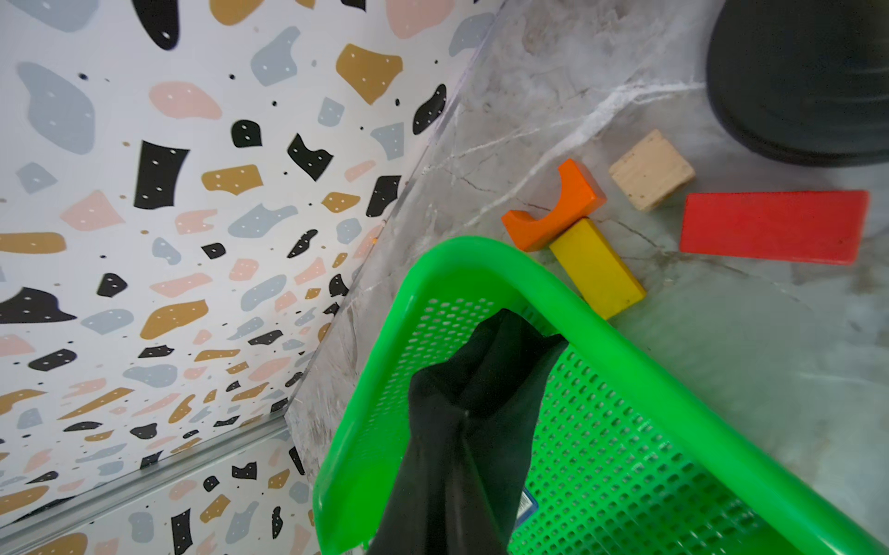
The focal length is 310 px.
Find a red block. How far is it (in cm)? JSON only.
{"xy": [804, 226], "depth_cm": 13.5}
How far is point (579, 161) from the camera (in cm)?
21.8
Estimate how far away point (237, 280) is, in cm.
32.6
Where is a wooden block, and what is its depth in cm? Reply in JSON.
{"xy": [653, 170], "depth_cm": 16.7}
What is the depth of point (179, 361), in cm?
36.5
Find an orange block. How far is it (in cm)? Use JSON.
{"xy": [532, 234], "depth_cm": 21.4}
